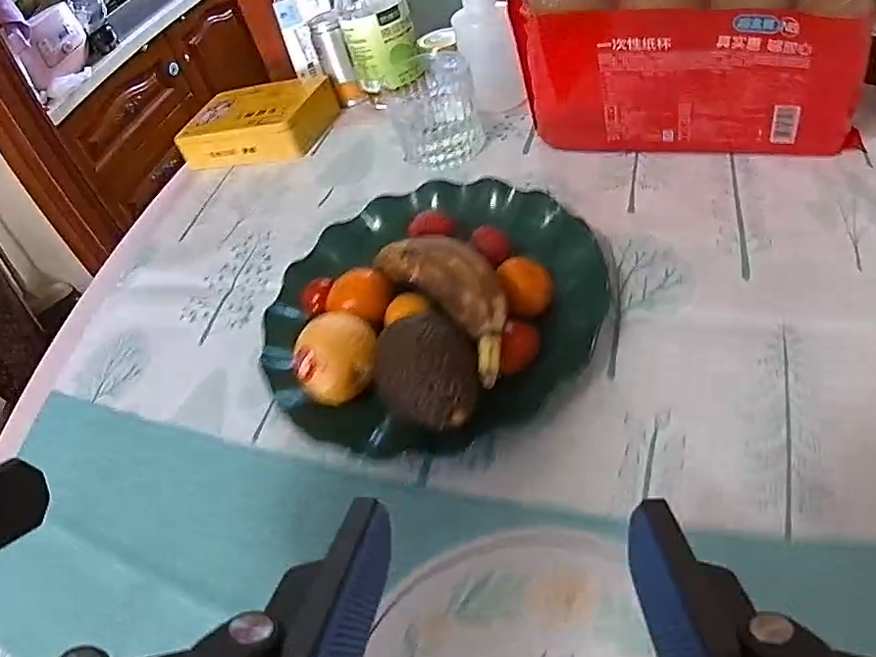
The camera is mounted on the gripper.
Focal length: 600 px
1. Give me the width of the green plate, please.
238mm
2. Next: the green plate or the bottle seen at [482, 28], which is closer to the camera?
the green plate
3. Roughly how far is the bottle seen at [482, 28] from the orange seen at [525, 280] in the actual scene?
293mm
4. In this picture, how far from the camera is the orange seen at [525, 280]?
374mm
